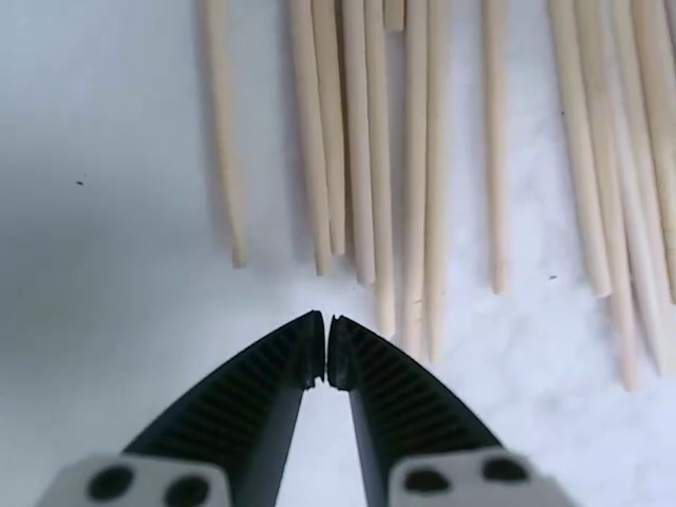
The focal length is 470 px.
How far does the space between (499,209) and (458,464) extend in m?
0.084

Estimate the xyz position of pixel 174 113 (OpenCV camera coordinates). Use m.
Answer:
(-0.046, -0.037, 0.126)

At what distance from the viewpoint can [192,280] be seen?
0.135m

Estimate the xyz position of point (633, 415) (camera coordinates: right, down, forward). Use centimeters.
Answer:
(9.6, 5.4, 16.1)

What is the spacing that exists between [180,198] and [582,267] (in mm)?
121

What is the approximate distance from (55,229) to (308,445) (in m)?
0.096

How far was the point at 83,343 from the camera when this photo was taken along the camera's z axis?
5.28 inches

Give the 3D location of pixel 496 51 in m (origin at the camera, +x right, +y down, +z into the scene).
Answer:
(0.041, -0.056, 0.131)

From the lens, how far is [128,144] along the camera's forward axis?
0.126 metres

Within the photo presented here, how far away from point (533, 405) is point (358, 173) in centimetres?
9.4

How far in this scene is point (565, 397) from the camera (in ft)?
0.511

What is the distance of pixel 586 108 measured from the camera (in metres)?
0.137

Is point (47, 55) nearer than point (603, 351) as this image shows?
Yes

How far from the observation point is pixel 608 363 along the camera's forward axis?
0.510 ft

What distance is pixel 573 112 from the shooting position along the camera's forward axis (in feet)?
0.448

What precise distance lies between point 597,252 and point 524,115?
4.7 centimetres

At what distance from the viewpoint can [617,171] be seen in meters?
0.141

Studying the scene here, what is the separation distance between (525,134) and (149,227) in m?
0.109

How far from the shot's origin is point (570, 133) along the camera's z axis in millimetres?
138
